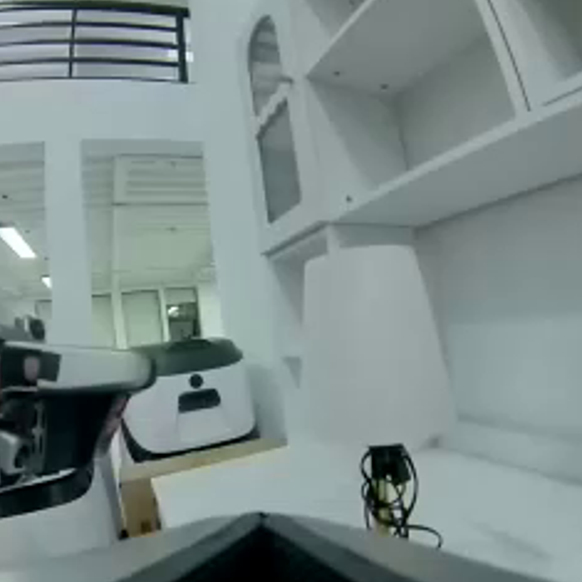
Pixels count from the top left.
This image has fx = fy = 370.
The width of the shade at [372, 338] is 12.9 cm.
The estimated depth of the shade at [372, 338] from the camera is 31.6 cm.
